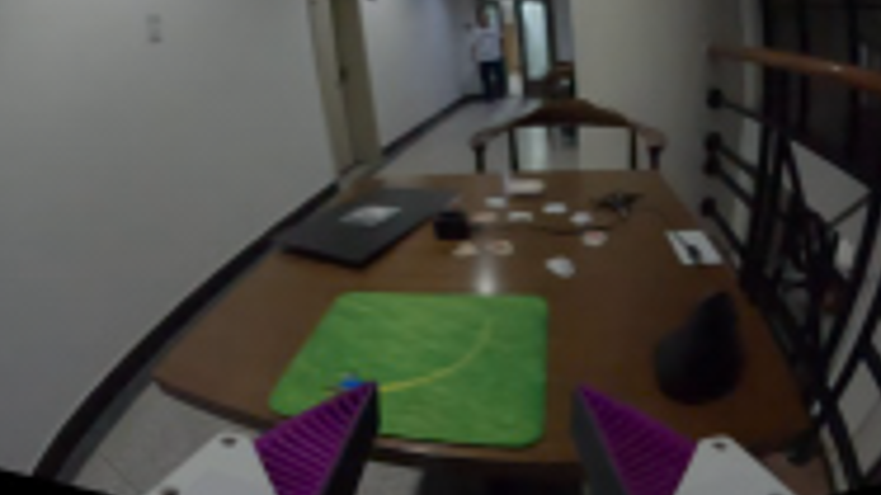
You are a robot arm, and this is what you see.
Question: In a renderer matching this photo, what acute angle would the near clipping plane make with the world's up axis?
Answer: 26 deg

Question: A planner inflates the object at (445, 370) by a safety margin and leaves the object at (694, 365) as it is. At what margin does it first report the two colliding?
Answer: 9.9 centimetres

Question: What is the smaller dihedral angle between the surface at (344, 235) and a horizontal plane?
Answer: 1 deg

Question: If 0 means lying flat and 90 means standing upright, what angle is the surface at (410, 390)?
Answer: 0 deg

